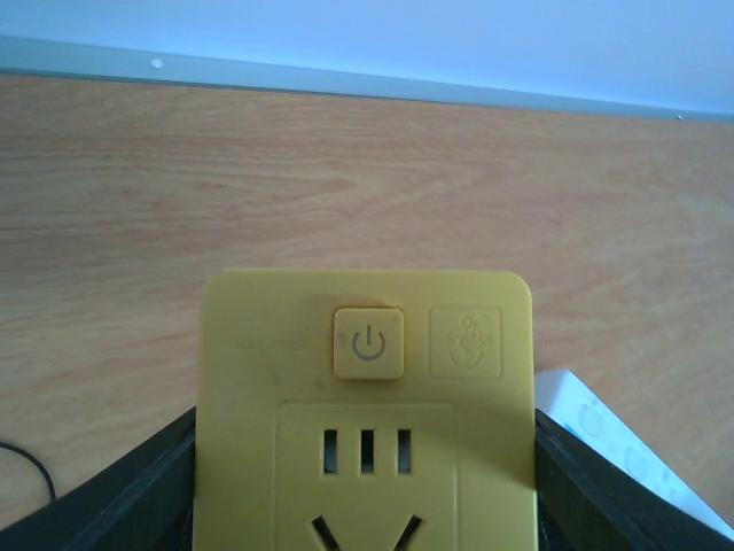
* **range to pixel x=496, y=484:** 3.1 in
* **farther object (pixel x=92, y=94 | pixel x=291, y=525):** pixel x=92, y=94
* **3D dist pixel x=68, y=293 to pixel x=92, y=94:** 4.2 in
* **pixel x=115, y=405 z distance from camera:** 7.5 in
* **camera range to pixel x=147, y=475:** 2.6 in
